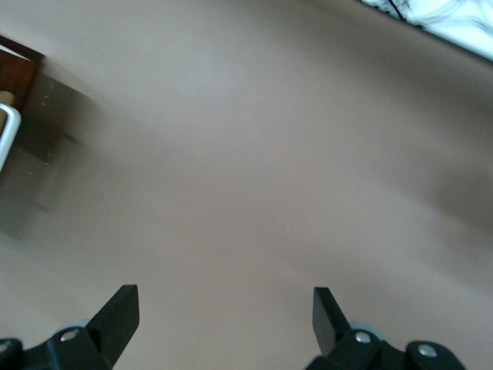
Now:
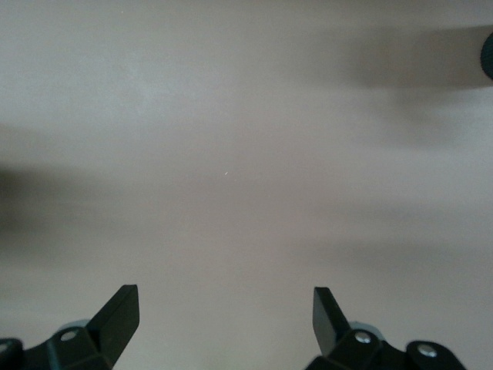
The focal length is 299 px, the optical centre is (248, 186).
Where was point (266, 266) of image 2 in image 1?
[283, 326]
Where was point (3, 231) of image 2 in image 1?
[61, 188]
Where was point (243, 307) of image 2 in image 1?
[244, 353]
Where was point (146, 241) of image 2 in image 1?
[186, 256]
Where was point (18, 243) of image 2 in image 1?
[69, 205]
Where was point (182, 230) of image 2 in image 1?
[224, 261]
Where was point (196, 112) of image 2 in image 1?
[286, 166]
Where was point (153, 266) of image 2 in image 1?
[181, 280]
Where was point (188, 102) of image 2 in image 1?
[283, 155]
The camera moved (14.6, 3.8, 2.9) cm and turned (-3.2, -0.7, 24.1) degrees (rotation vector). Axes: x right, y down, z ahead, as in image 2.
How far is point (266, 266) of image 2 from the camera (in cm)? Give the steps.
In image 1: (283, 326)
Lens distortion: small
Corrected for the turn = (283, 326) rotated by (3.2, 0.7, -24.1) degrees = (335, 280)
Disparity in x = 335 - 266 = 69 px
Pixels from centre = 335 - 248 = 87 px
Depth = (focal length * move right - pixels from centre * move ahead) / disparity = (299 * 14.6 - 87 * 2.9) / 69 = (4365.4 - 252.3) / 69 = 4113.1 / 69 = 59.6 cm
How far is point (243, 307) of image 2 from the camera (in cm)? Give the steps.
In image 1: (244, 353)
Lens distortion: small
Corrected for the turn = (244, 353) rotated by (3.2, 0.7, -24.1) degrees = (311, 319)
Disparity in x = 311 - 243 = 68 px
Pixels from centre = 311 - 248 = 63 px
Depth = (focal length * move right - pixels from centre * move ahead) / disparity = (299 * 14.6 - 63 * 2.9) / 68 = (4365.4 - 182.7) / 68 = 4182.7 / 68 = 61.5 cm
